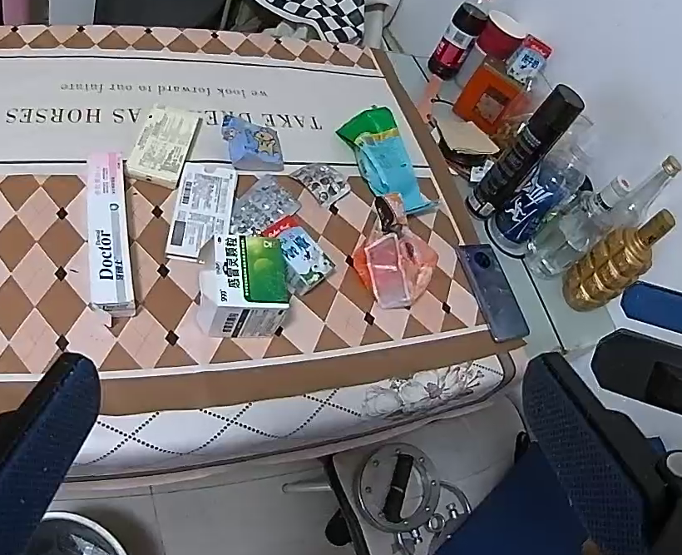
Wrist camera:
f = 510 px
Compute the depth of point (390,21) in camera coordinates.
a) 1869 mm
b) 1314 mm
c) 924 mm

b

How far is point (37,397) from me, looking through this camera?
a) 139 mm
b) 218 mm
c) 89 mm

c

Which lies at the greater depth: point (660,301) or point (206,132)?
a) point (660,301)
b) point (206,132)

b

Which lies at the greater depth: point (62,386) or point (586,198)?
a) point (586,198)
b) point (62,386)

a

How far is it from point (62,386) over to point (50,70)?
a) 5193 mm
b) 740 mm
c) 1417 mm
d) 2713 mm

b

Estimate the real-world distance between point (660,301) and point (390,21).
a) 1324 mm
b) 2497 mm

a

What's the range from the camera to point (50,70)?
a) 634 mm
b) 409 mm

a

